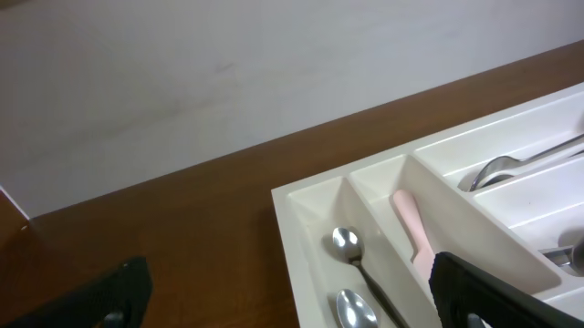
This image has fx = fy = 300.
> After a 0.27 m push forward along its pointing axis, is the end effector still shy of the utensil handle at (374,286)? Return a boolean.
false
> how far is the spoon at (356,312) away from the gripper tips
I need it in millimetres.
174 mm
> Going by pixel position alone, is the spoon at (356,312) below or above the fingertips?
below
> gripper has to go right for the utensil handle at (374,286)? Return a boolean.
true
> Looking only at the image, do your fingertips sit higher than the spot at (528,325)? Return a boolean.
true
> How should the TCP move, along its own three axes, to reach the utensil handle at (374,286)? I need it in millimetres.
76 mm right, 149 mm down, 125 mm forward
